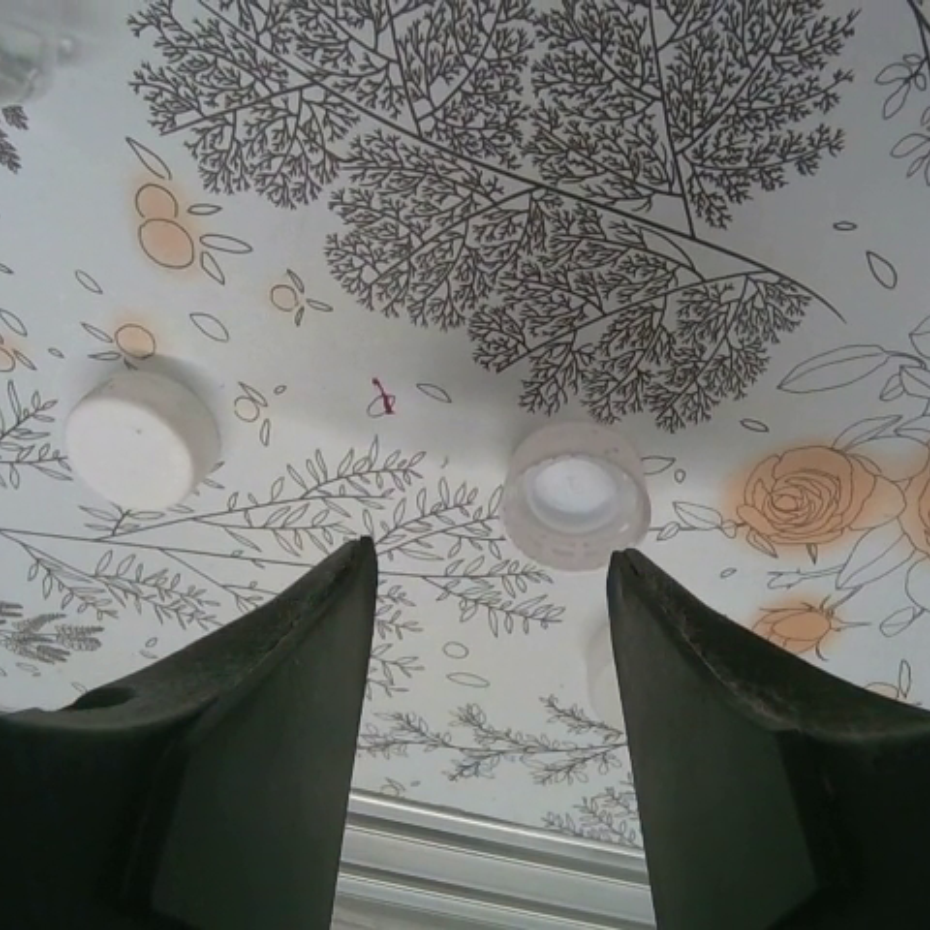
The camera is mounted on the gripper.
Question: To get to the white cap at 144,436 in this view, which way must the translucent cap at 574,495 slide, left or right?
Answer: left

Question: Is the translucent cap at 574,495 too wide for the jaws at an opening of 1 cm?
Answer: yes

